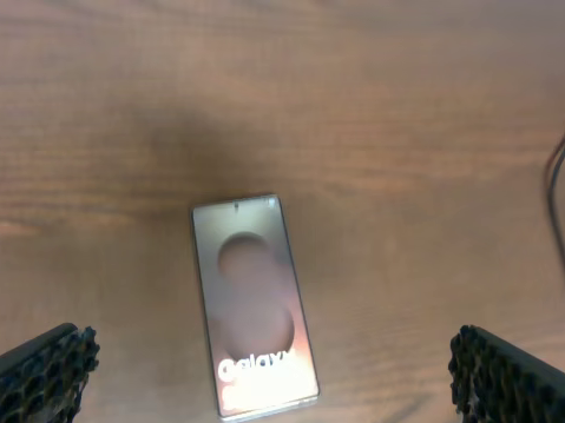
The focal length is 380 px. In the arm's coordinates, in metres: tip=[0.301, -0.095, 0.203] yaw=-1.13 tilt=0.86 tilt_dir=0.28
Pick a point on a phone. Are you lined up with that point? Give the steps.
Phone: at (258, 339)
Going straight down, the gripper lands at: (222, 362)
Gap right in the image ≈ 0.026 m
Gap up in the image ≈ 0.016 m
Image right, in the arm's axes = (cos(yaw), sin(yaw)) = (cos(-1.13), sin(-1.13)) = (0.427, -0.904)
Image up, in the arm's axes = (-sin(yaw), cos(yaw)) = (0.904, 0.427)
Move = gap right × image right + gap up × image up = 0.026 × (0.427, -0.904) + 0.016 × (0.904, 0.427) = (0.026, -0.017) m
Goal = tip + move = (0.301, -0.095) + (0.026, -0.017) = (0.327, -0.112) m
Distance to move = √(0.026² + (-0.017)²) = 0.031 m
Lined up (within 0.02 m)? 0.031 ≥ 0.02, so no
